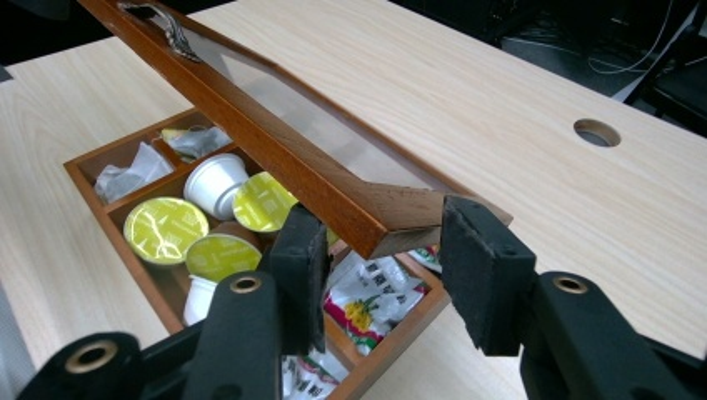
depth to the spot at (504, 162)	36.5 cm.
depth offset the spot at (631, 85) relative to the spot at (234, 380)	150.3 cm.
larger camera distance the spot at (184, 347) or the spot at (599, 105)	The spot at (599, 105).
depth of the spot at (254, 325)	5.7 cm.
